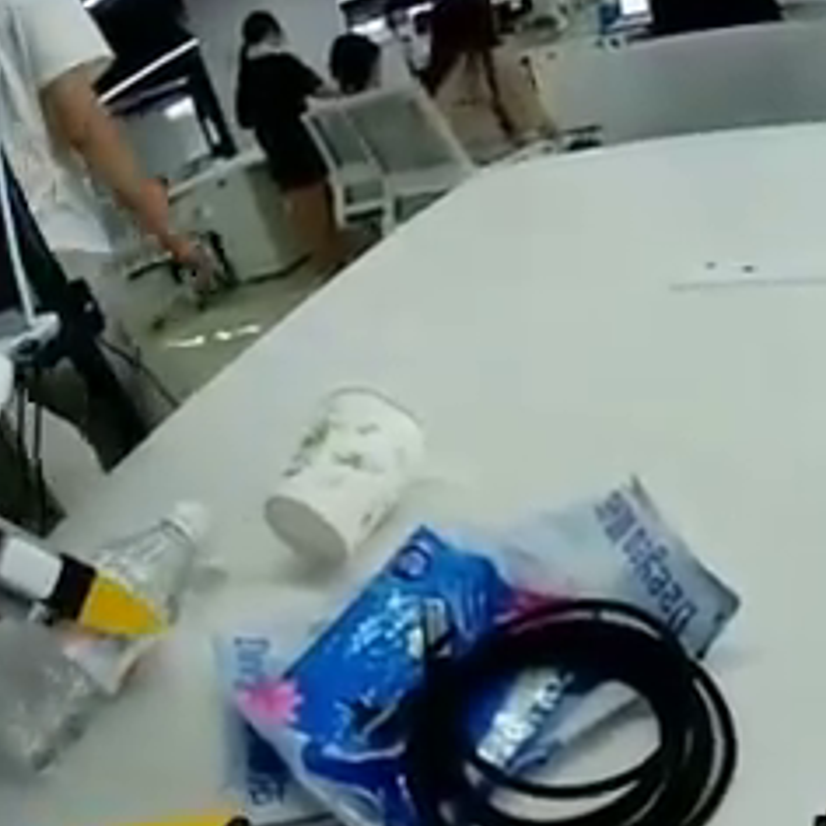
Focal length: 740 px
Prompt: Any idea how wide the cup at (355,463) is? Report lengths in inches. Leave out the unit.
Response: 2.4

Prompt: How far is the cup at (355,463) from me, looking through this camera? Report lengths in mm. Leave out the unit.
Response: 381

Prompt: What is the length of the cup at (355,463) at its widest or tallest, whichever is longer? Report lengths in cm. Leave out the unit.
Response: 9.8

